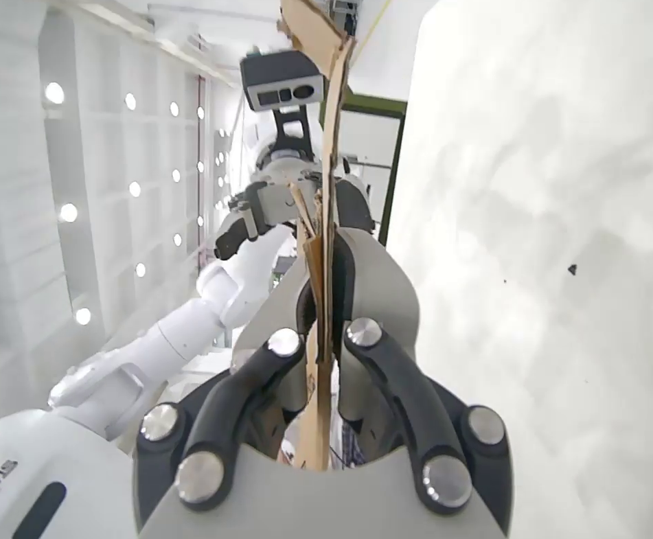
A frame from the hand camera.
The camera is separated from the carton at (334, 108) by 3.9 inches.
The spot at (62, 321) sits 161.9 inches from the camera.
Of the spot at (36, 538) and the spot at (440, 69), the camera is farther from the spot at (440, 69).
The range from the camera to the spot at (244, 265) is 19.6 inches.
